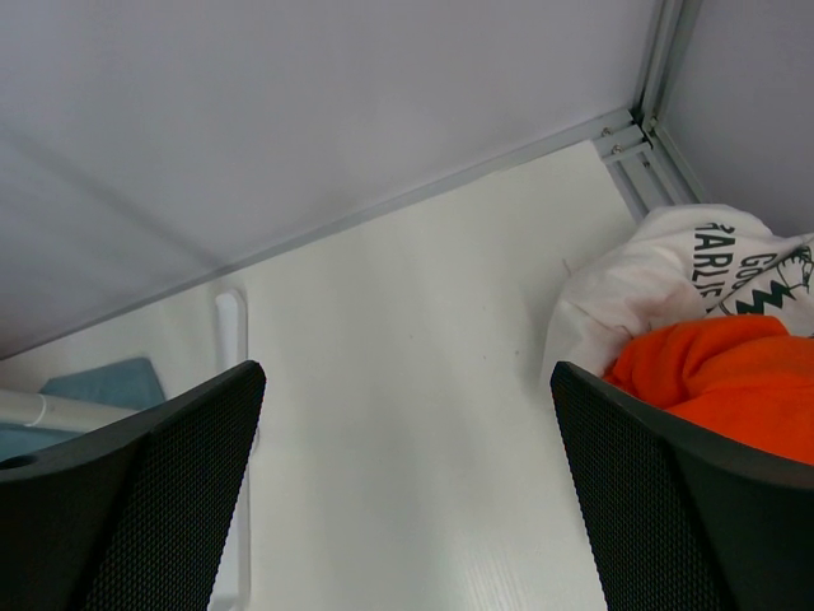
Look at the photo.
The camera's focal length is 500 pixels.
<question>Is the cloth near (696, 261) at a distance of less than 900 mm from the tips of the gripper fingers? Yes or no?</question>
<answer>Yes</answer>
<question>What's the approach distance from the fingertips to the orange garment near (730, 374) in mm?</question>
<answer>Something like 93 mm.</answer>
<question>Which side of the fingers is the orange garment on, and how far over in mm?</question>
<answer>Roughly 215 mm to the right for the orange garment.</answer>
